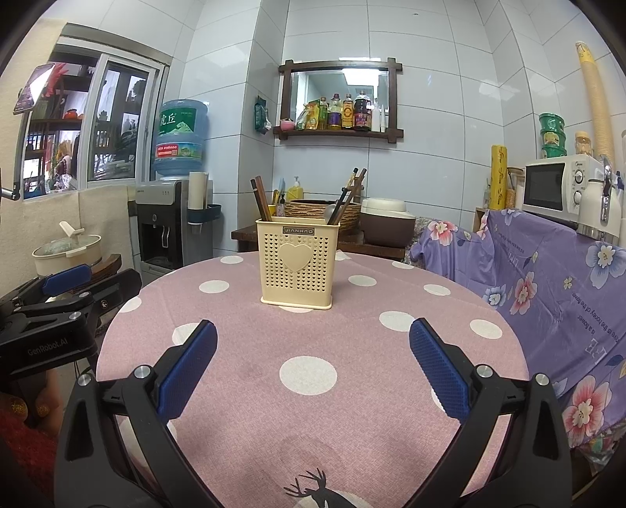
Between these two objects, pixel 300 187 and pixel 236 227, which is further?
pixel 300 187

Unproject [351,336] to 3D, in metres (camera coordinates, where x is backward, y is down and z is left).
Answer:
(-0.350, 0.129, -0.059)

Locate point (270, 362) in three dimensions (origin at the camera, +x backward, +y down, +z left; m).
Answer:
(-0.283, 0.142, 0.054)

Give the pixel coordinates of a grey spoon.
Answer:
[329,212]

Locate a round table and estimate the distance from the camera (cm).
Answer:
[352, 410], 21.0 cm

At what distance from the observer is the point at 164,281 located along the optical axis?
1.610 feet

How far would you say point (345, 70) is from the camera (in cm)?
118.5

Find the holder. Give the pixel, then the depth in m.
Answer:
(297, 266), 0.414 m

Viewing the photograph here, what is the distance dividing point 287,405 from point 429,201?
4.439ft

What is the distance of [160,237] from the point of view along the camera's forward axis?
1.011m

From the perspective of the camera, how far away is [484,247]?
859 millimetres

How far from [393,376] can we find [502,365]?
182 millimetres

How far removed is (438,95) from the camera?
1081 millimetres

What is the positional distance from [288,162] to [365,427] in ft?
4.778

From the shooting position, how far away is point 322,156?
1.369 metres

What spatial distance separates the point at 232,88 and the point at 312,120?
1.634ft

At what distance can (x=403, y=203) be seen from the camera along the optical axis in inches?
35.98

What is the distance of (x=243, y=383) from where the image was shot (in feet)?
0.791

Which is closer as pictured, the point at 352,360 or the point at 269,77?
the point at 352,360

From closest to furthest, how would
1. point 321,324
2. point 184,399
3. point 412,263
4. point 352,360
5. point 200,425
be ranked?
1. point 184,399
2. point 200,425
3. point 352,360
4. point 321,324
5. point 412,263
